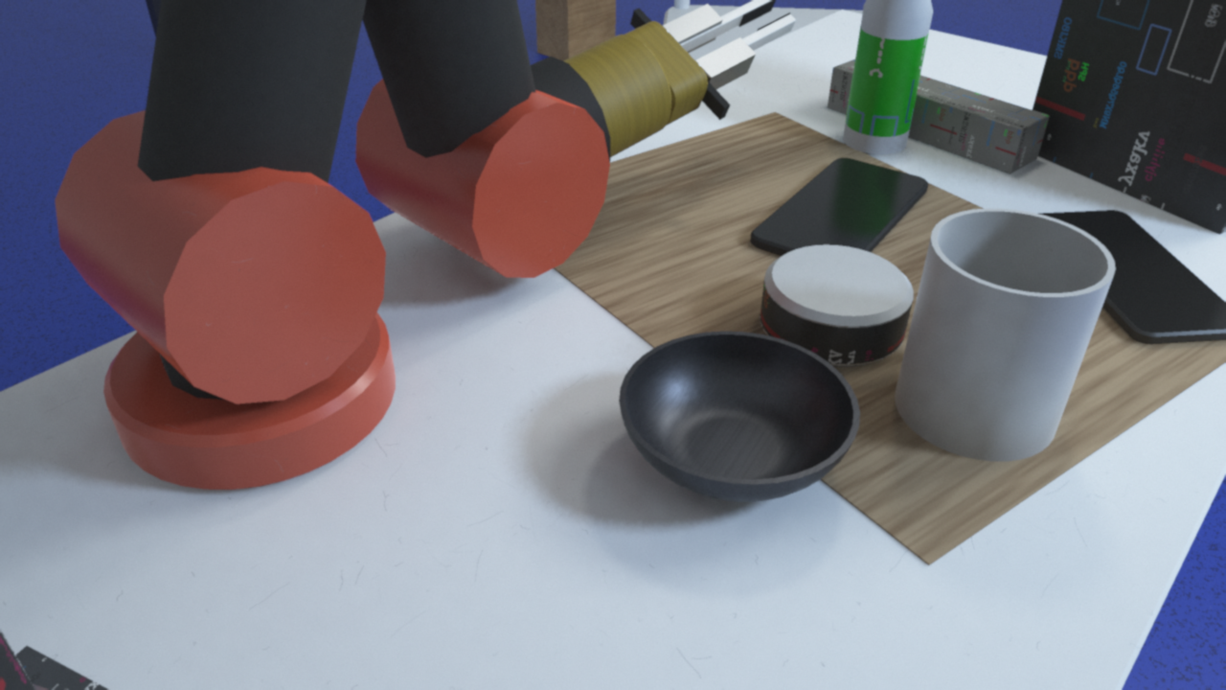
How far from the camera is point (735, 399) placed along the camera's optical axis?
507 mm

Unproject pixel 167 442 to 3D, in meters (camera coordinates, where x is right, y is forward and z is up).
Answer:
(-0.207, 0.442, -0.045)

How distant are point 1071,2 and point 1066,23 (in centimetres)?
1.5

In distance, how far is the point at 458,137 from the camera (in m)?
0.53

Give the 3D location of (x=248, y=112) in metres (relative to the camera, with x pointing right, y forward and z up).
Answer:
(-0.153, 0.401, 0.098)

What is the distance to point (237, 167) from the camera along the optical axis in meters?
0.41

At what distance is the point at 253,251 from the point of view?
0.41 meters

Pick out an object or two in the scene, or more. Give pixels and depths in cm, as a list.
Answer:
- mug (998, 339): 43.9 cm
- phone (841, 209): 67.7 cm

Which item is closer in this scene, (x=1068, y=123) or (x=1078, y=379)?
(x=1078, y=379)

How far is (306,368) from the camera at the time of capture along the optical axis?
0.45m

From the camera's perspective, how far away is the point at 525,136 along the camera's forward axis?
0.53 meters

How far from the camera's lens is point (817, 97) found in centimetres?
87.2

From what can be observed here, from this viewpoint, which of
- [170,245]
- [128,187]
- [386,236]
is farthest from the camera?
[386,236]

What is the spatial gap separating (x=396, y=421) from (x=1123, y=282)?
45.3 centimetres

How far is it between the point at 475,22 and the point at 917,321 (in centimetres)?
26.8

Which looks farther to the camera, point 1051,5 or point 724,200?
point 1051,5

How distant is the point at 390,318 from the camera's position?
581 mm

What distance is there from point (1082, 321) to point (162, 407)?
1.419 feet
